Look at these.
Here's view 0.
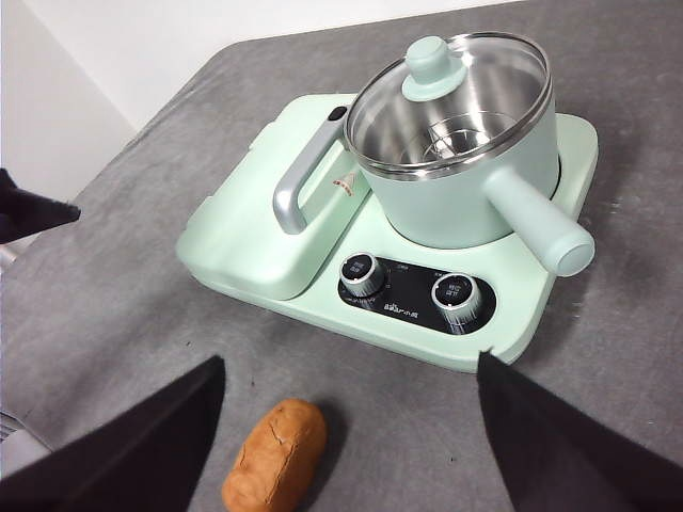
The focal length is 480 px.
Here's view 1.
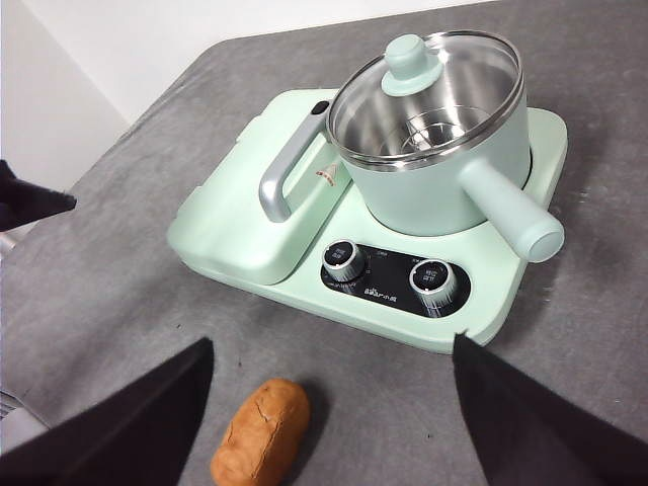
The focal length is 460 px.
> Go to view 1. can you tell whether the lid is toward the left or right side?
right
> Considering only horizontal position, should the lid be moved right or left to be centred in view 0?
left
